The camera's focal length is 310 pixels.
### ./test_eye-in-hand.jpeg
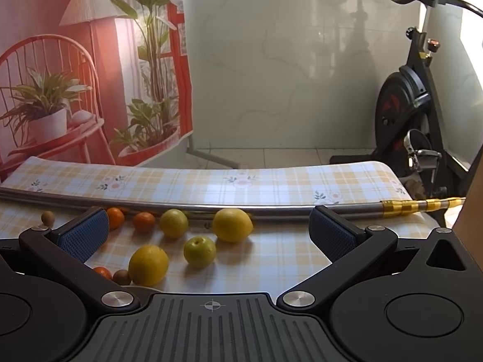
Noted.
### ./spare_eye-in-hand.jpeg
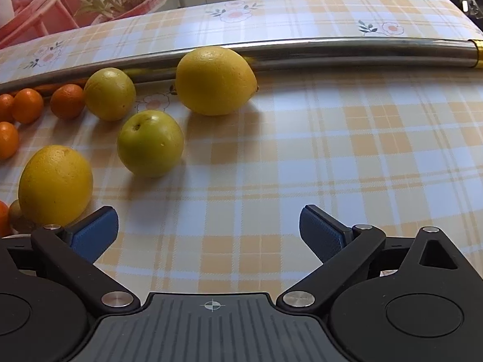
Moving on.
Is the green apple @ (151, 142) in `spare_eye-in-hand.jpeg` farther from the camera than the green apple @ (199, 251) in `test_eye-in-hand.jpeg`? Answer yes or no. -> No.
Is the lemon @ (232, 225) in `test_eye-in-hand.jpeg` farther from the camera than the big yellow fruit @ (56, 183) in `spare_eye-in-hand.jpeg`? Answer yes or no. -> Yes.
